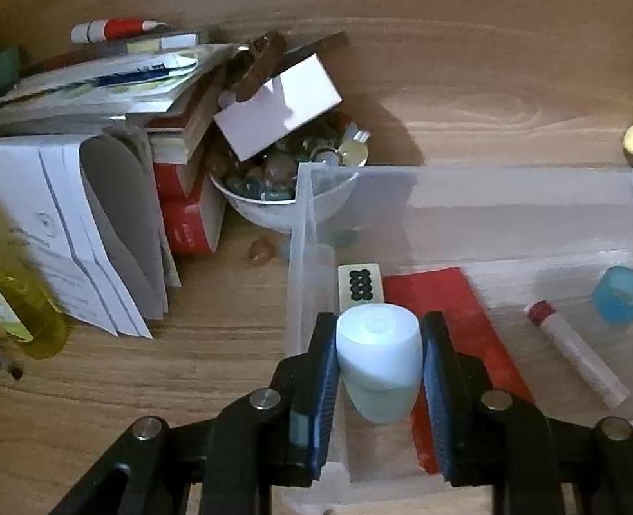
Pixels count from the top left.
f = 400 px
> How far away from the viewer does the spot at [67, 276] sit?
19.7 cm.
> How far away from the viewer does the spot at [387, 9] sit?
23.9 cm.
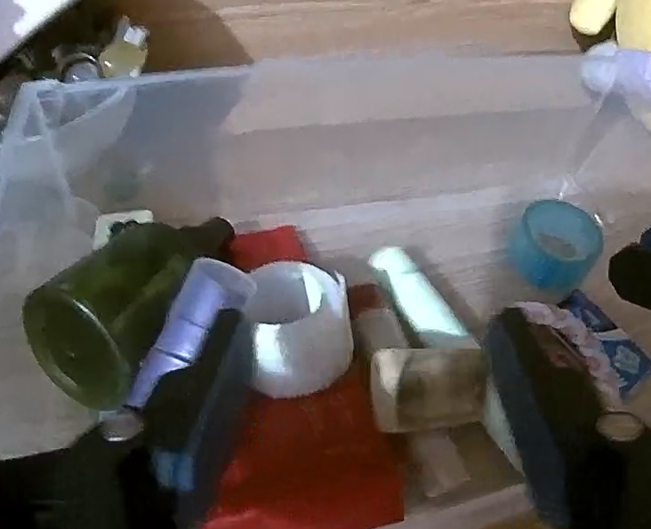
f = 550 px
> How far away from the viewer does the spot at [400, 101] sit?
20.6 cm.
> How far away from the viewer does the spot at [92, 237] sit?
20.6 cm.
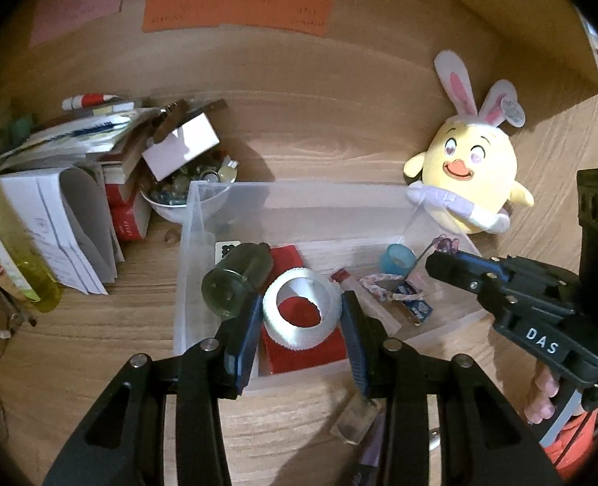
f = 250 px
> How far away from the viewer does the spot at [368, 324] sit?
9.0 cm.
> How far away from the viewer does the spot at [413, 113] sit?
30.7 cm.
